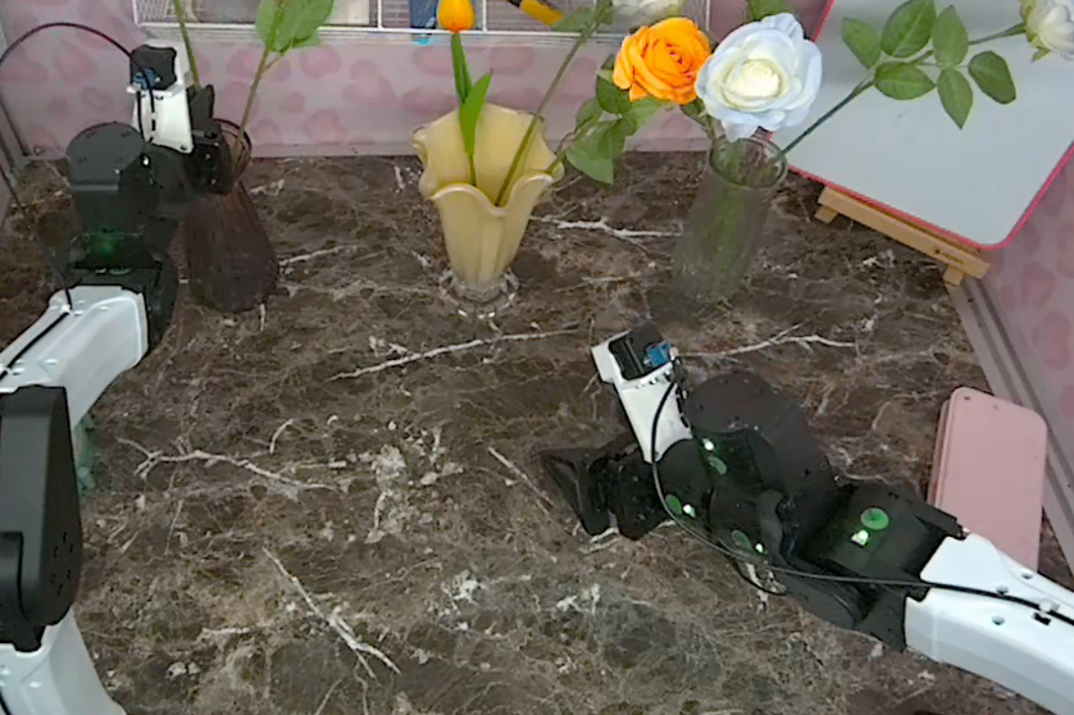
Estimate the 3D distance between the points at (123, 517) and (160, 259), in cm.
32.3
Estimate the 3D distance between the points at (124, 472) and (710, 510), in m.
0.582
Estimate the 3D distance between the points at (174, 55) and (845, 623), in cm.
62.5
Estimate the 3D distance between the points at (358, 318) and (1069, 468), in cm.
76.5
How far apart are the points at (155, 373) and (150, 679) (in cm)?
31.2
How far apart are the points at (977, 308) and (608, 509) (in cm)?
64.9
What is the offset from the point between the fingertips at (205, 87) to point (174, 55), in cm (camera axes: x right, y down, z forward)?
0.2, -0.8, -12.0
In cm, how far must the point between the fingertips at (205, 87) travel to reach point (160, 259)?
22.0
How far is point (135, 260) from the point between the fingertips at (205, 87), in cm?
22.0
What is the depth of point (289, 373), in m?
1.030
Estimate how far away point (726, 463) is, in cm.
60.0
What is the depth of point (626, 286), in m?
1.099
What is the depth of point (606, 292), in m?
1.092
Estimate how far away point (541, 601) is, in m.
0.871
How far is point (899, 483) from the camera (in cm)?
94.1
